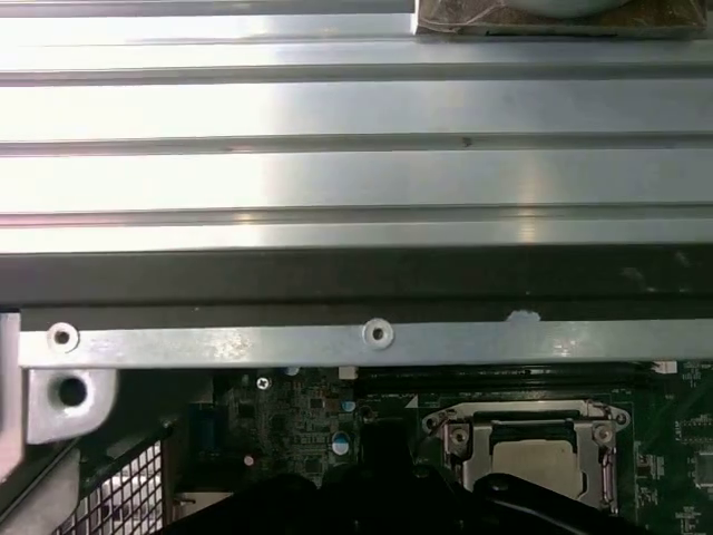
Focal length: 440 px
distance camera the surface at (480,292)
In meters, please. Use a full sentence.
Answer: In camera coordinates, the surface at (480,292) has a depth of 0.069 m.
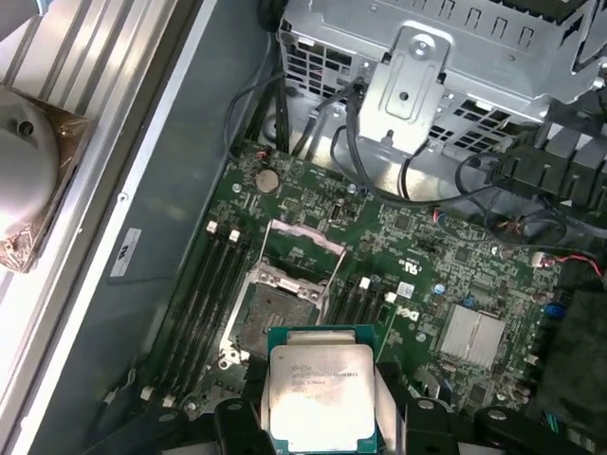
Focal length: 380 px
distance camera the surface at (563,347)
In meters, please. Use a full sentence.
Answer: In camera coordinates, the surface at (563,347) has a depth of 0.280 m.
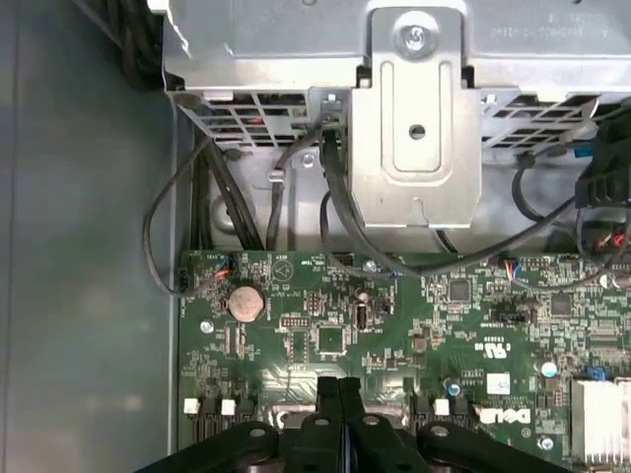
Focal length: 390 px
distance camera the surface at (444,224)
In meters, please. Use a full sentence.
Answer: In camera coordinates, the surface at (444,224) has a depth of 0.144 m.
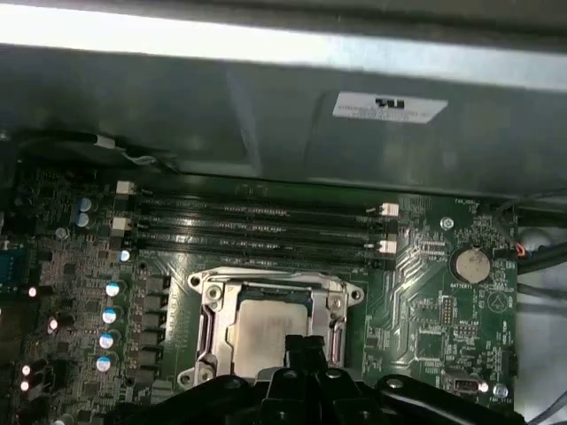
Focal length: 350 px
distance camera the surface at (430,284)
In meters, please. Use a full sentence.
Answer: In camera coordinates, the surface at (430,284) has a depth of 0.206 m.
